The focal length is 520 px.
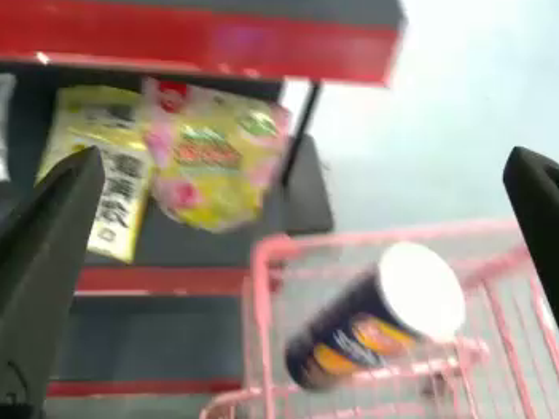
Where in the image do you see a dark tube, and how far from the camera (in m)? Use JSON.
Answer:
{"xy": [373, 319], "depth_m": 0.397}

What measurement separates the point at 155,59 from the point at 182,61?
17 mm

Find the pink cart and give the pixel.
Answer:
[279,279]

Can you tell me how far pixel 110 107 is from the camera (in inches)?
29.35

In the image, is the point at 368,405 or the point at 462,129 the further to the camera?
the point at 462,129

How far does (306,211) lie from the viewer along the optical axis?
1.304 metres

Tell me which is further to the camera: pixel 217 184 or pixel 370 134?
pixel 370 134

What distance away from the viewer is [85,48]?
321 mm

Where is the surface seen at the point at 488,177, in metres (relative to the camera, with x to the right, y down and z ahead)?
(0.637, -0.098, 1.643)

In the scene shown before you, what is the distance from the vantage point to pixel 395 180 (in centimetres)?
156.7

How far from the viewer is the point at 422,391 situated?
1.150m

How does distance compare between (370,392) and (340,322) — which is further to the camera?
(370,392)

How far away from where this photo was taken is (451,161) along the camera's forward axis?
164.2 cm

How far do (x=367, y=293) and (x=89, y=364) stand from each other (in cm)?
73.2

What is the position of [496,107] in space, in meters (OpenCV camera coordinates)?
(0.731, -0.346, 1.803)

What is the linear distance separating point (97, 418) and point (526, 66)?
1.812 m

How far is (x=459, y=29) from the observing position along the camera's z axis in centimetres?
196.5

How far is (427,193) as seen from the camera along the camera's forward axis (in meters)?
1.566

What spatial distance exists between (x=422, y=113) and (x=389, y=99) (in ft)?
0.387
